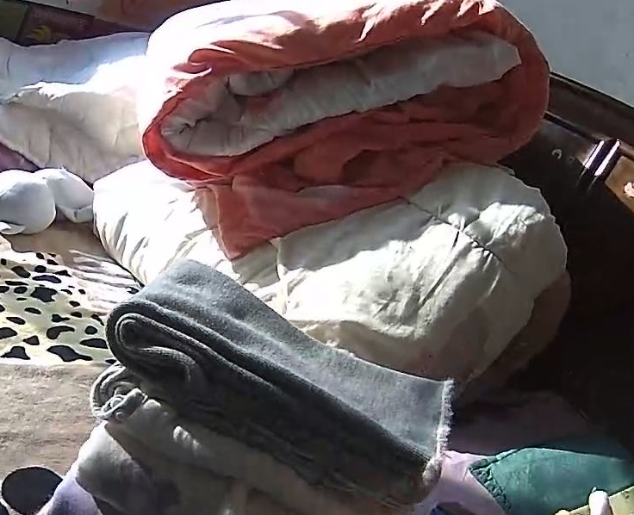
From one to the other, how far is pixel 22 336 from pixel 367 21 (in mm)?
592

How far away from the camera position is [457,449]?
741 millimetres

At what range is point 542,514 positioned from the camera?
2.105 feet

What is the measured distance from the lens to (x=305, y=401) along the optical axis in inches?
16.40

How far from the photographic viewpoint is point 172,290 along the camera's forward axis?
450 mm

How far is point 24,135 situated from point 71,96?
0.120 metres

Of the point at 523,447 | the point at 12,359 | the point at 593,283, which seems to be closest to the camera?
the point at 12,359

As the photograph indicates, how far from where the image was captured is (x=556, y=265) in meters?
0.809

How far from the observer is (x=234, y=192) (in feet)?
2.819

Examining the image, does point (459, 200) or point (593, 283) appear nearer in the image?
point (459, 200)

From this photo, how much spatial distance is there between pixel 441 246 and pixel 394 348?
0.140 m

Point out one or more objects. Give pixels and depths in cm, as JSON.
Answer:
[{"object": "cream quilt", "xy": [407, 261], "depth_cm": 76.7}, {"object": "folded grey garment", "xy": [270, 373], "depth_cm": 41.6}, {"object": "rolled orange quilt", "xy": [347, 97], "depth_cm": 83.6}]

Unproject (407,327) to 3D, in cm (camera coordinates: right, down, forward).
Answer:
(10.6, 7.9, 73.8)

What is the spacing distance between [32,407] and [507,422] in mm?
598

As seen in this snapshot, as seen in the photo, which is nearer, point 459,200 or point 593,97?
point 459,200

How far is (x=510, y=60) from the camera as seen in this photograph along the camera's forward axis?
83.7 cm

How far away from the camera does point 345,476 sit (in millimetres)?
417

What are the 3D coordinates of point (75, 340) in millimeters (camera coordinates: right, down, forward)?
(-289, 96, 728)
